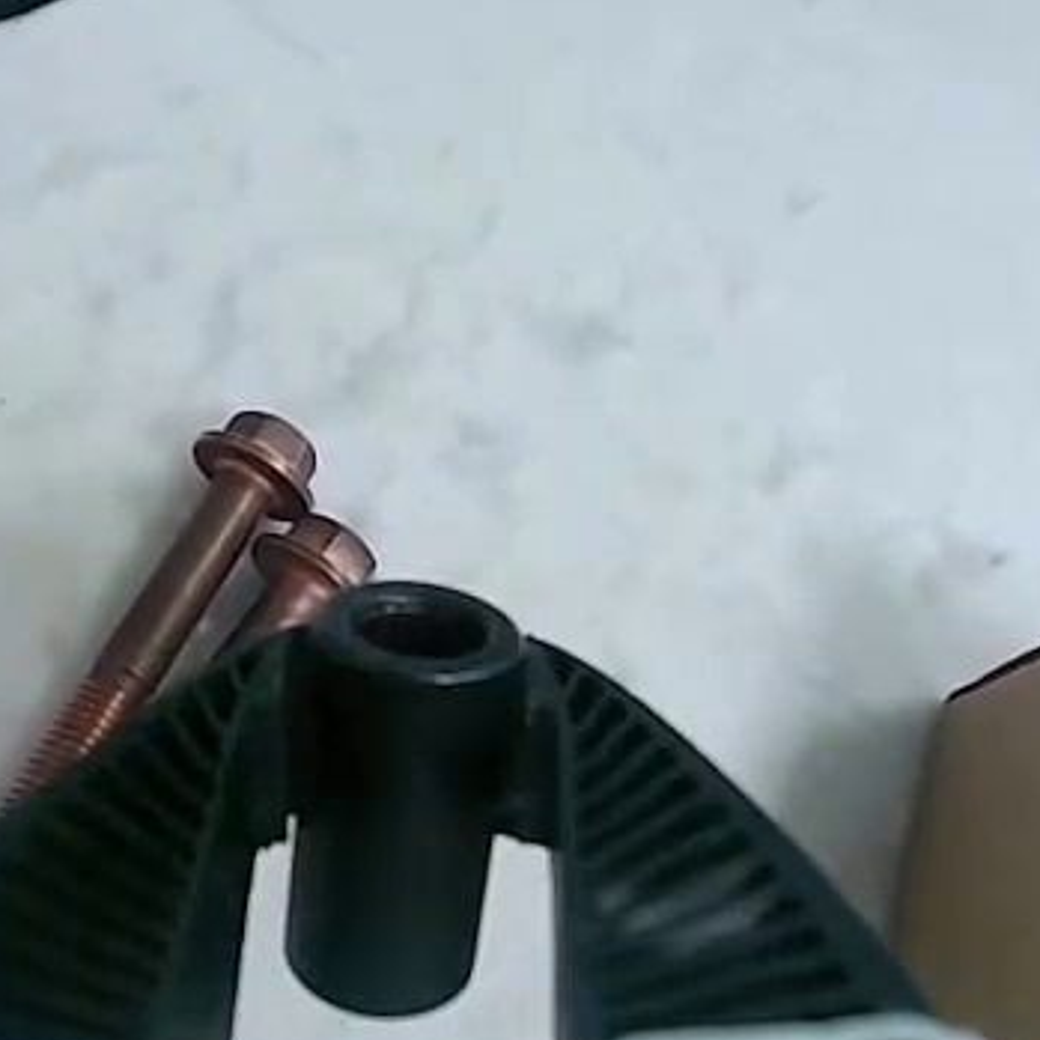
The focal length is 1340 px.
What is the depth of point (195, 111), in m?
0.249
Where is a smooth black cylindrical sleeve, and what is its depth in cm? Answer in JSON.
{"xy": [397, 794], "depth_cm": 12.5}
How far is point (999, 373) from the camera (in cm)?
27.8
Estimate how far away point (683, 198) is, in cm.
27.5
